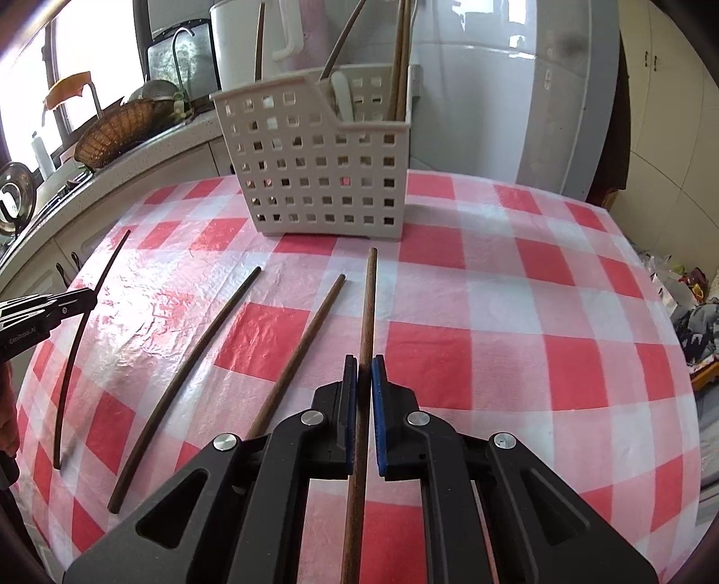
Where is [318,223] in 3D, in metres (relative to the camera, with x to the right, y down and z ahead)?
(-0.038, -0.066, 0.239)

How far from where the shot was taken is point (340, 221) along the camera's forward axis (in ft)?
0.767

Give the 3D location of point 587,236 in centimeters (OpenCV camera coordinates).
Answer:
(27.2, -7.3, 24.7)

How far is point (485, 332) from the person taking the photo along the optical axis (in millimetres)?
178

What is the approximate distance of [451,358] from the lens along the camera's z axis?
167mm

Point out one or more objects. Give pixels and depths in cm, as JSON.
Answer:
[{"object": "white perforated utensil basket", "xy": [313, 180], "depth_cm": 20.5}, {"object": "white fridge", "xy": [531, 90], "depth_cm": 26.5}]

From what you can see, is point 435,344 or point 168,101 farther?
point 168,101

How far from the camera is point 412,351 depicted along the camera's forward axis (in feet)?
0.567

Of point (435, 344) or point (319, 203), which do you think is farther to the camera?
point (319, 203)

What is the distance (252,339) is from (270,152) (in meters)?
0.144

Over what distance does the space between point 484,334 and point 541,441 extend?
8.4cm

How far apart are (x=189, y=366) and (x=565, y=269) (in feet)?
1.090

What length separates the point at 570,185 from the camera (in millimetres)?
439

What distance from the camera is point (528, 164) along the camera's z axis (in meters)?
0.371

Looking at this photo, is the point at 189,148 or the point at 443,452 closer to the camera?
the point at 443,452

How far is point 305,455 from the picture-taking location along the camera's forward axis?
0.066 metres

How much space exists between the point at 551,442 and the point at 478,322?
0.324ft

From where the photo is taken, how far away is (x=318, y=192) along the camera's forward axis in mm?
214
